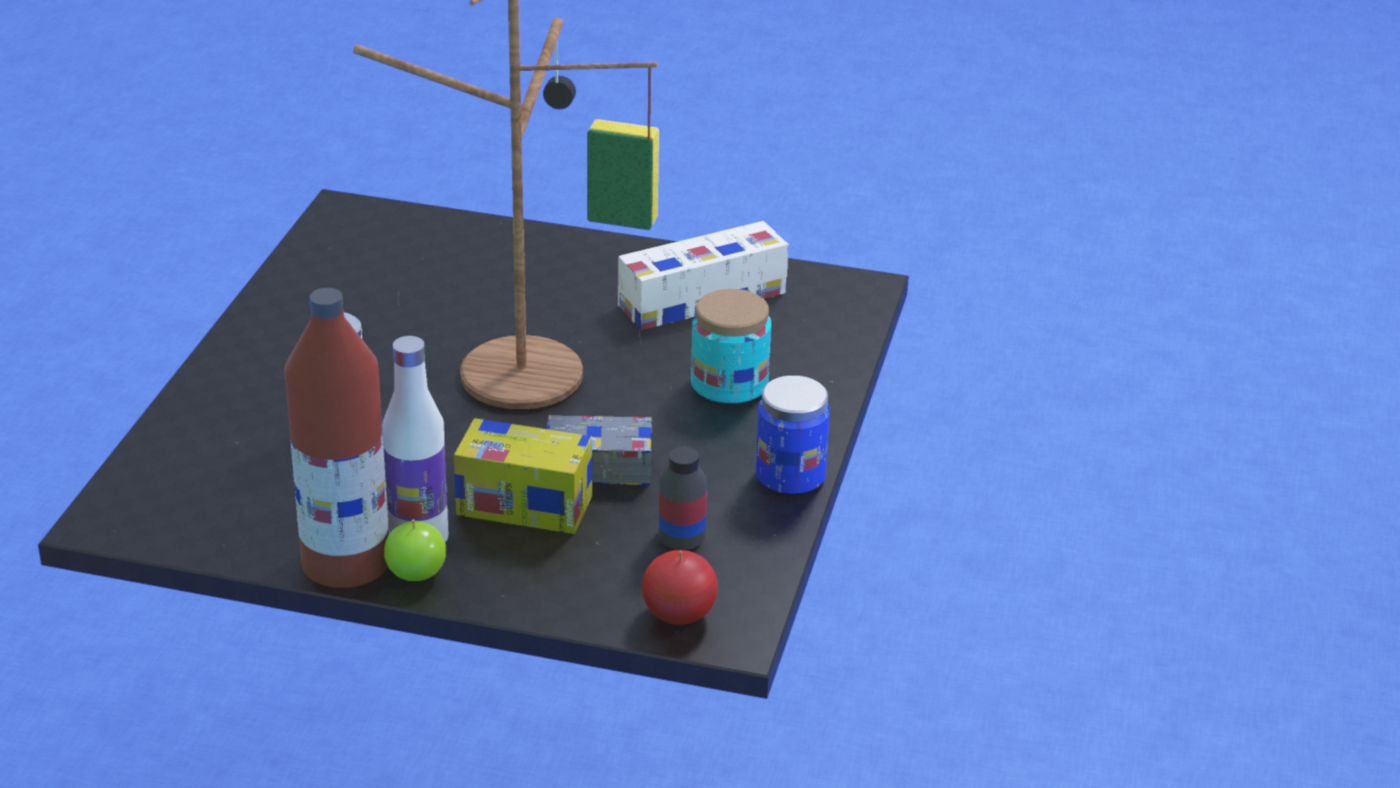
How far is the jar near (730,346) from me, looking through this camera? 2.58 m
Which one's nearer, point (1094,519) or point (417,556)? Point (417,556)
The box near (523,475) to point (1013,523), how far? 1.57 m
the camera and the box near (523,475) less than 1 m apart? Nope
